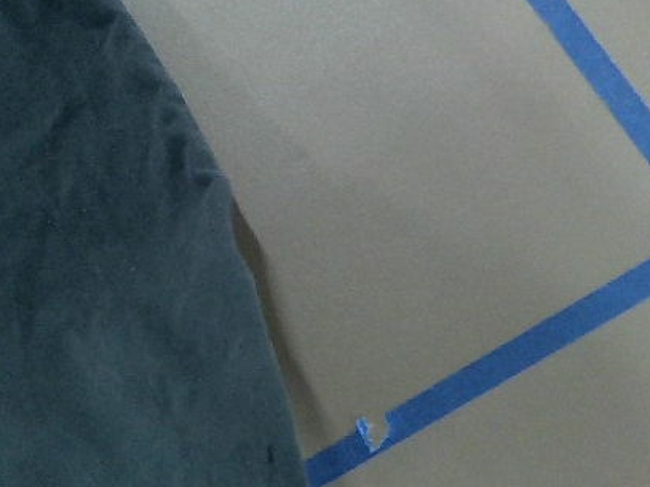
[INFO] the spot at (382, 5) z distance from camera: 0.259 m
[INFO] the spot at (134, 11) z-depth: 0.272 m
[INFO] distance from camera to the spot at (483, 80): 0.252 m
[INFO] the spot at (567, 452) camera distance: 0.240 m
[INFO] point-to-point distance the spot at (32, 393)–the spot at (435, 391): 0.143 m
